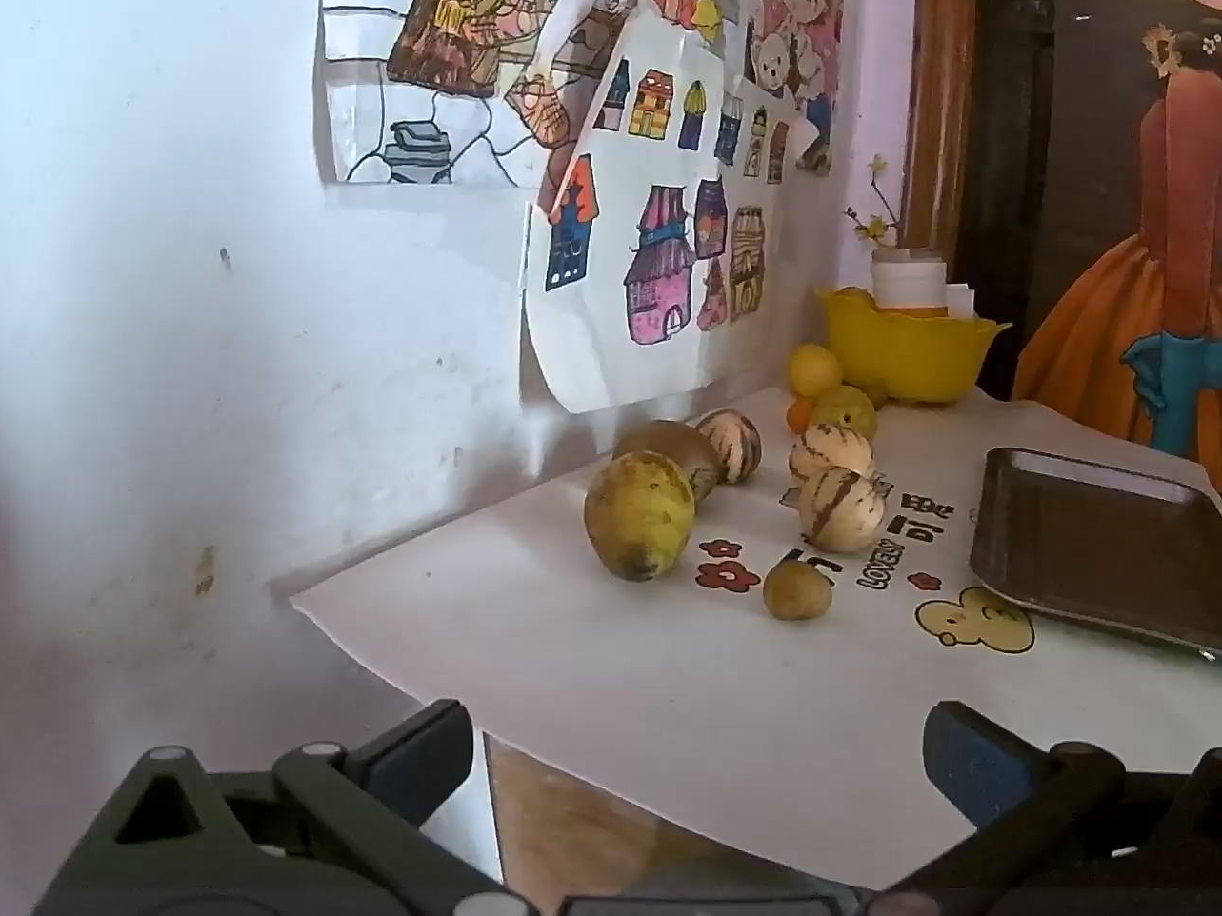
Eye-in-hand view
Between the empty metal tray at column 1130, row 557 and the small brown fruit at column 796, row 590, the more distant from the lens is the empty metal tray.
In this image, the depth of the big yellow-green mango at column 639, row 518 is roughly thirty-one centimetres.
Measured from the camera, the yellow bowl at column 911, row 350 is sixty-six centimetres away.
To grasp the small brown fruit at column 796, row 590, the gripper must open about three centimetres.
